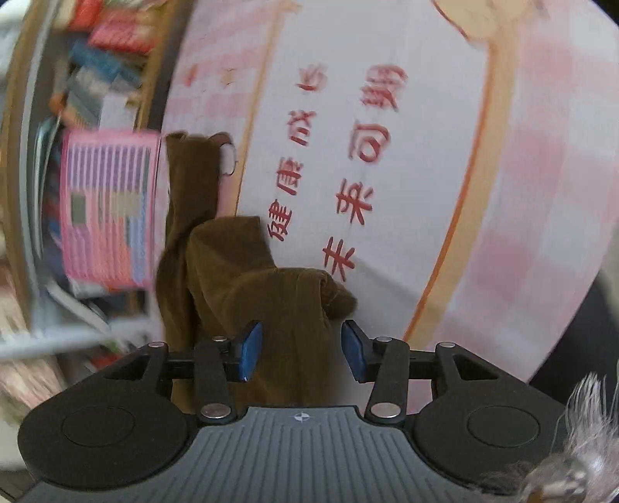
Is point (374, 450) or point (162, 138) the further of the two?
point (162, 138)

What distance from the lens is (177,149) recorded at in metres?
0.267

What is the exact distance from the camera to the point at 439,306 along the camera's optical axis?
0.475ft

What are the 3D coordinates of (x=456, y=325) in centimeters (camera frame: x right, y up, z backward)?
(8.5, -3.7, -13.6)

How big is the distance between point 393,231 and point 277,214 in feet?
0.347

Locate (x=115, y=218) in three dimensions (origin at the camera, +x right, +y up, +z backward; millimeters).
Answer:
(-350, 75, -466)

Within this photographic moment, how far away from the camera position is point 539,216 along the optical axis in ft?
0.363

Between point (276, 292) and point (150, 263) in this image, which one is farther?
point (150, 263)

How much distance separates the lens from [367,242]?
18.1cm

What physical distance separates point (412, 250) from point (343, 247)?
0.050m

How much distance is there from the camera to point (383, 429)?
0.050m

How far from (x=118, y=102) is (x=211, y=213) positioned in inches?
14.36

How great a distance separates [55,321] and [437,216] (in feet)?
2.410

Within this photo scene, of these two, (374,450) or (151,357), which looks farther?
(151,357)

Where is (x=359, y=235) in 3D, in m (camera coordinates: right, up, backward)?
(0.039, 0.014, -0.185)

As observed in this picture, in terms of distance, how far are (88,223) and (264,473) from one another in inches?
23.06

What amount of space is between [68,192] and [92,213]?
71 millimetres

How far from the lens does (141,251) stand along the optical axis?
493 millimetres

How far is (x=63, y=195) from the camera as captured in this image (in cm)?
41.6

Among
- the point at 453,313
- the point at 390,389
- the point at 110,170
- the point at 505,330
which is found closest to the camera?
the point at 390,389

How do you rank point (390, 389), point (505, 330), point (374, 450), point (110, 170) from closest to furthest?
point (374, 450) < point (390, 389) < point (505, 330) < point (110, 170)

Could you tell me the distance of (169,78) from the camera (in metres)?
0.455

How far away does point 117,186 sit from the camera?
0.448 m
